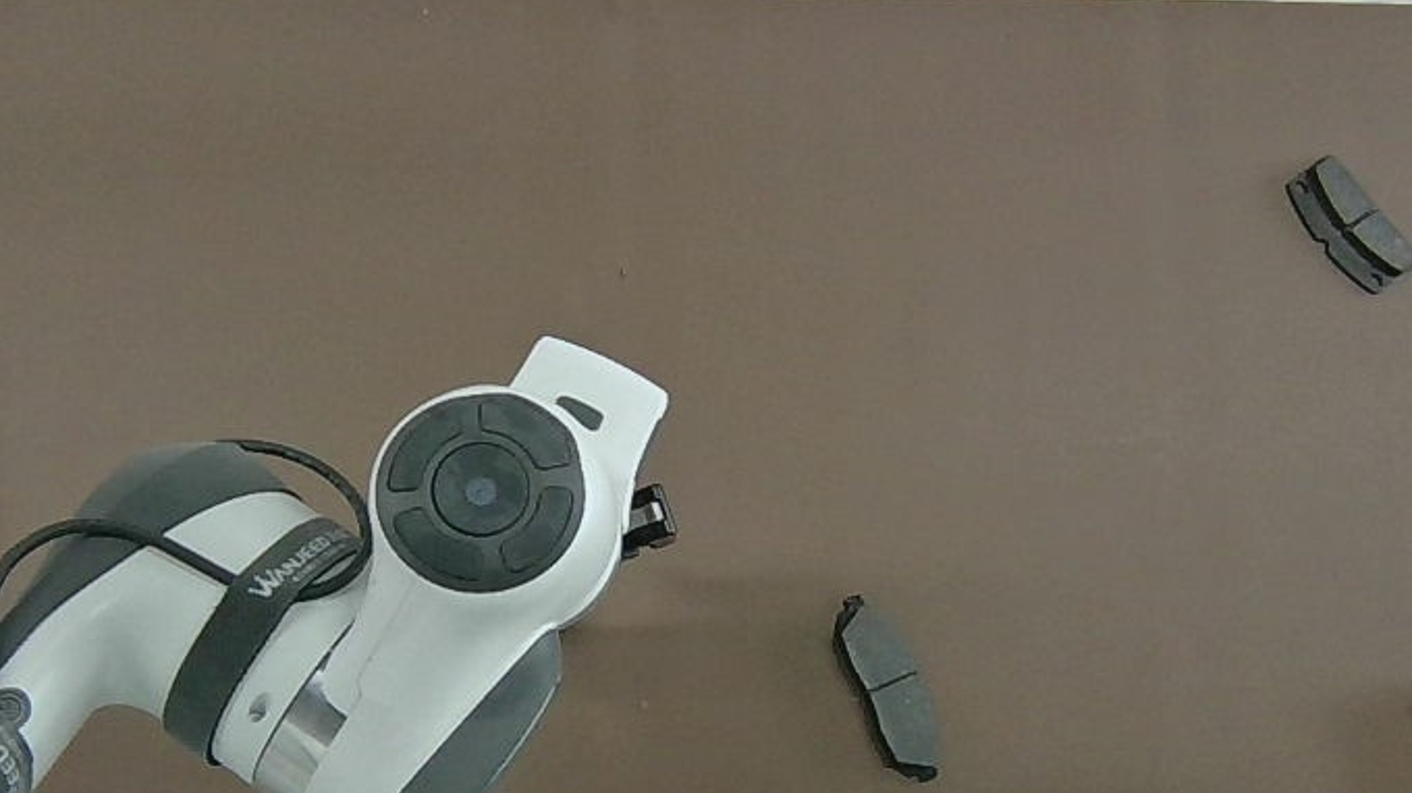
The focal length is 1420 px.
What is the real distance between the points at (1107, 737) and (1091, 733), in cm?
1.0
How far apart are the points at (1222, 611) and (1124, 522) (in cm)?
8.1
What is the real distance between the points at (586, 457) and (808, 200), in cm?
47.7
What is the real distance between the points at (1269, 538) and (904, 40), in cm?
39.5
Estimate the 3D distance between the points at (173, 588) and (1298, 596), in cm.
69.6
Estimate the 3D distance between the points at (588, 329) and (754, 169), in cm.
15.3
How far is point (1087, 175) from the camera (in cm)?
92.2
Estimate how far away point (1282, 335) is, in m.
0.897
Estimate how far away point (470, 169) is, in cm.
91.6
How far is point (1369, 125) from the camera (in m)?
0.928
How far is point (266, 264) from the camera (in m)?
0.899
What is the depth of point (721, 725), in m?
0.864
